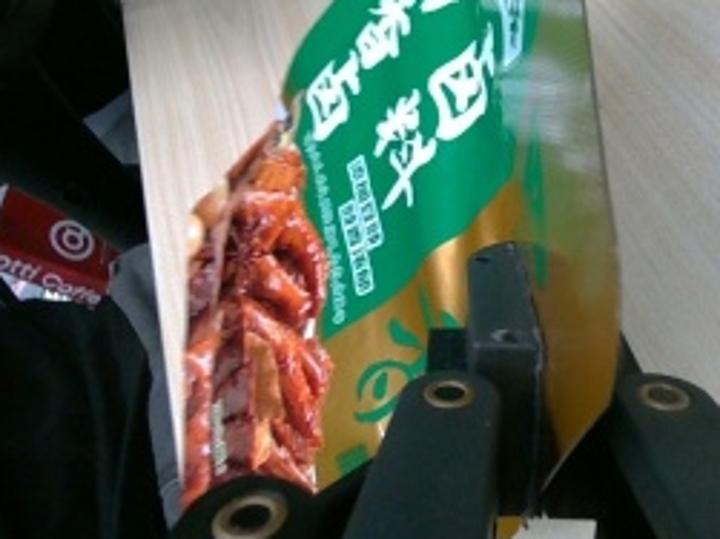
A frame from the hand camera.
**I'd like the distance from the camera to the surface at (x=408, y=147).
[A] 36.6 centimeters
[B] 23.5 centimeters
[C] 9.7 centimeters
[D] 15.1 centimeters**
D

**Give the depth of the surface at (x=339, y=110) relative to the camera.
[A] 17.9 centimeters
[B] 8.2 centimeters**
A

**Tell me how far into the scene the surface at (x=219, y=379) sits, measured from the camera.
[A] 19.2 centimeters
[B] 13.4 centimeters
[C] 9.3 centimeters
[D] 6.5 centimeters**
A

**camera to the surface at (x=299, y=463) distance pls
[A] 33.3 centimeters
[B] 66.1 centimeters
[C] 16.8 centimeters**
C

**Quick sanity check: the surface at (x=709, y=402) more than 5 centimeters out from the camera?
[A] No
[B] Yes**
B

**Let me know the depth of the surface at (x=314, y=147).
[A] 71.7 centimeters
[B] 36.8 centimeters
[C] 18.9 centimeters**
C

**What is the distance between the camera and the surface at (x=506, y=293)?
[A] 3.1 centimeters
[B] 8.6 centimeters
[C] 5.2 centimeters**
B

